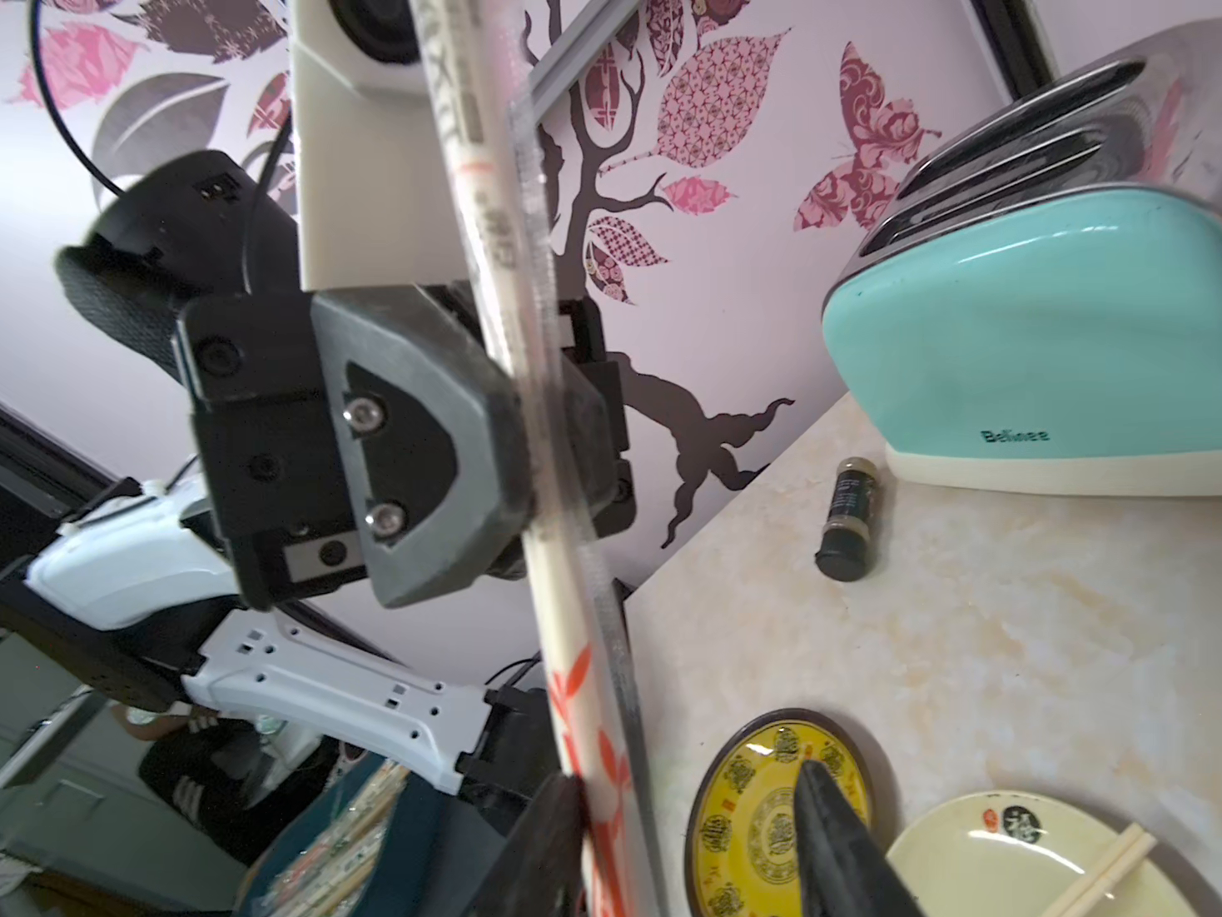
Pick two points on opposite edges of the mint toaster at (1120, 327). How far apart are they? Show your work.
Physical span ≈ 25.0 cm
Endpoints: (1013, 106), (1201, 494)
Apparent span = √((1201 − 1013)² + (494 − 106)²) = 431 px
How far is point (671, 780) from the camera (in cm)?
47.9
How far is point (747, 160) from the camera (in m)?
0.61
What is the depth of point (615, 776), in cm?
9.5
